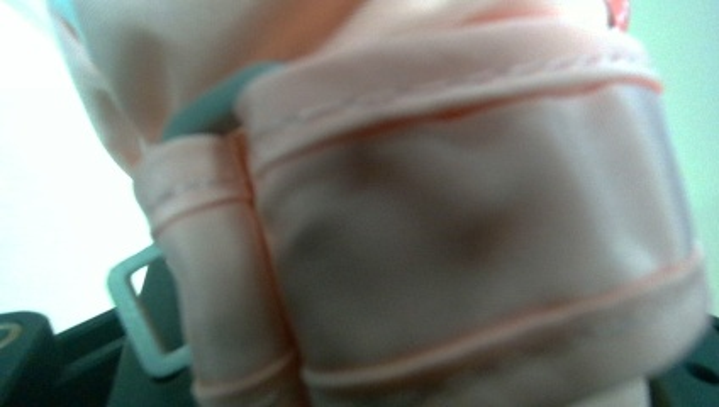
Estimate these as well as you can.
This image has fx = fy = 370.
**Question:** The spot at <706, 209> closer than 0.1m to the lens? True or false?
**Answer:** False.

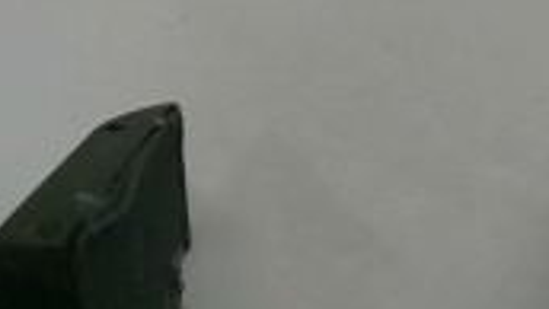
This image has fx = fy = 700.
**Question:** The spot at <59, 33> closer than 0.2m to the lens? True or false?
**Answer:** True.

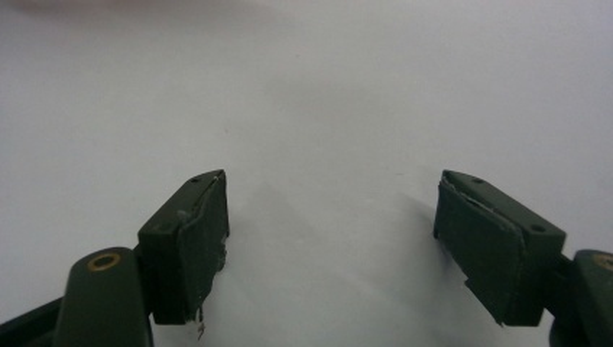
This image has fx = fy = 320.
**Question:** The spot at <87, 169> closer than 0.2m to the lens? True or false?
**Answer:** True.

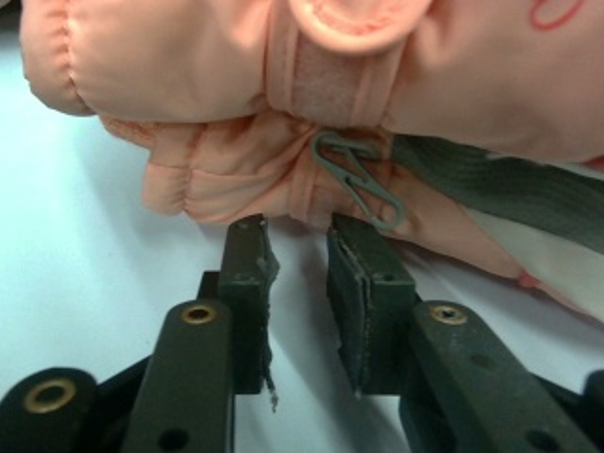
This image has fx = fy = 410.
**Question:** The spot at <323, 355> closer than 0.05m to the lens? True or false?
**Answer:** False.

